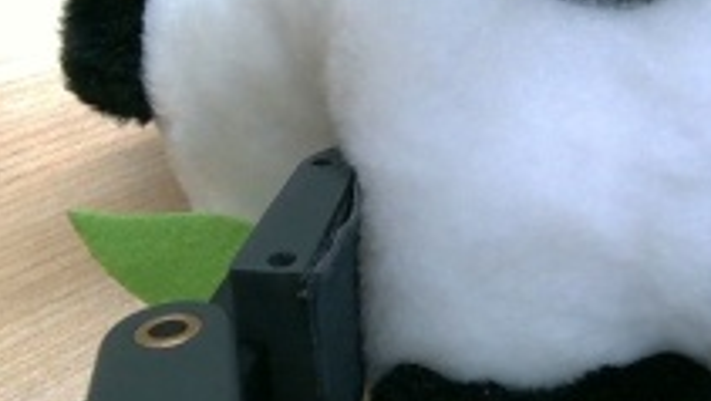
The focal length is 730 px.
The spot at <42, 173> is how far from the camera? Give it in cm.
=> It's 16.9 centimetres away.
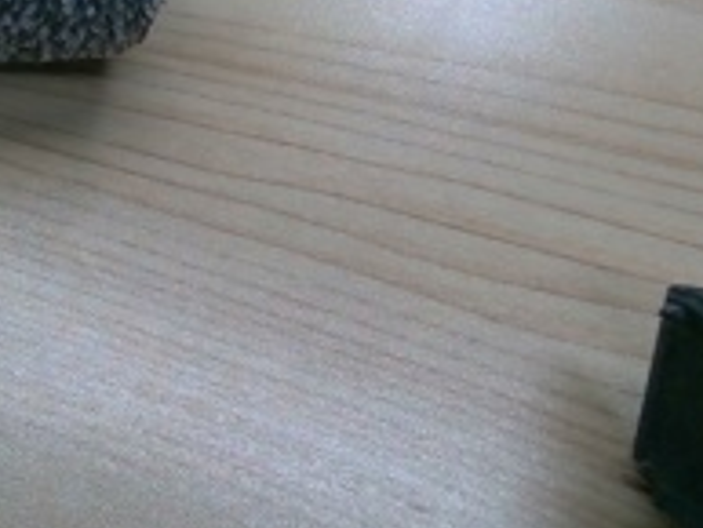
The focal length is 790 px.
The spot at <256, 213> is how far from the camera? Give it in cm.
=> It's 11.2 centimetres away.
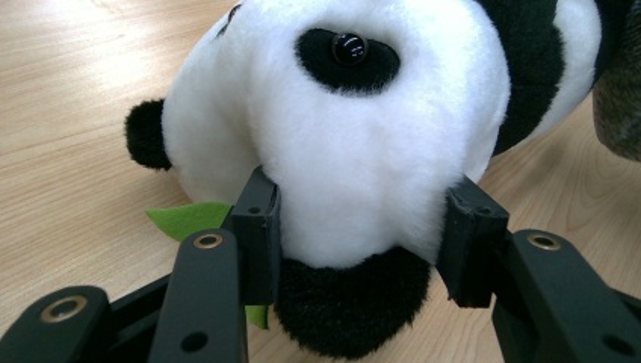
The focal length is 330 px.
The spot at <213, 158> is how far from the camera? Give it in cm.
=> It's 11.1 centimetres away.
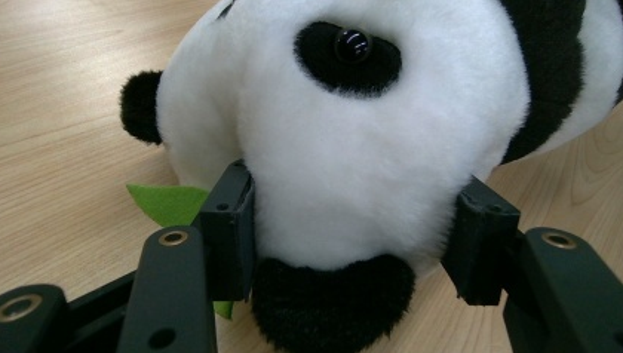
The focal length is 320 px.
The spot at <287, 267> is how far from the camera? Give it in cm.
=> It's 8.2 centimetres away.
